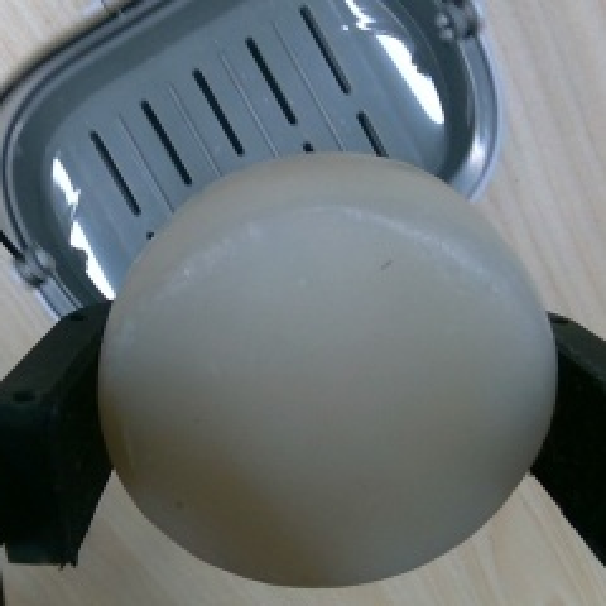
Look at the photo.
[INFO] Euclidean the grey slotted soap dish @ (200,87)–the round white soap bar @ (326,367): 5 inches
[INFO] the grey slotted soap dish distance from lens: 7 inches
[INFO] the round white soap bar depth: 3 inches
